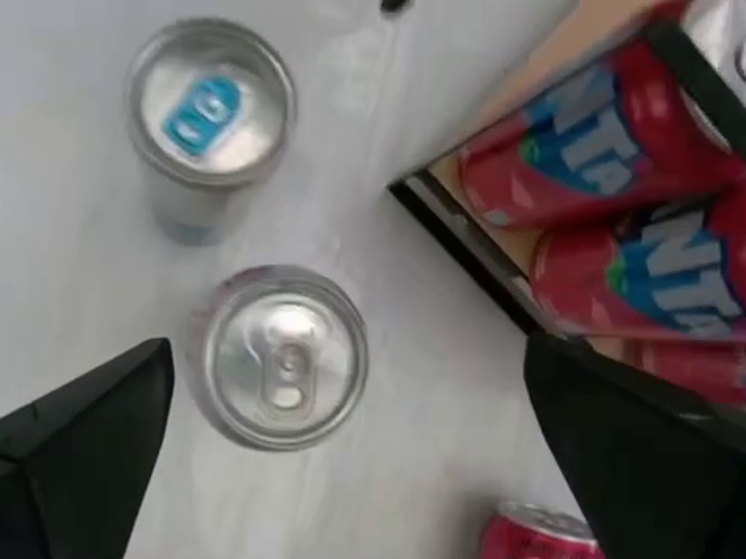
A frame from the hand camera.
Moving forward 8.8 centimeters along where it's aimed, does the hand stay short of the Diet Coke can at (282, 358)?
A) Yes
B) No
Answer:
B)
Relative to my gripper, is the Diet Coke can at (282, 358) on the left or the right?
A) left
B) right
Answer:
A)
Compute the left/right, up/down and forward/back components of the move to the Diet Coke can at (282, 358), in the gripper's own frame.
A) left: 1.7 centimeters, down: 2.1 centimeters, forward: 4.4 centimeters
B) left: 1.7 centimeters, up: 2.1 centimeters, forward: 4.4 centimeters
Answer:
A)
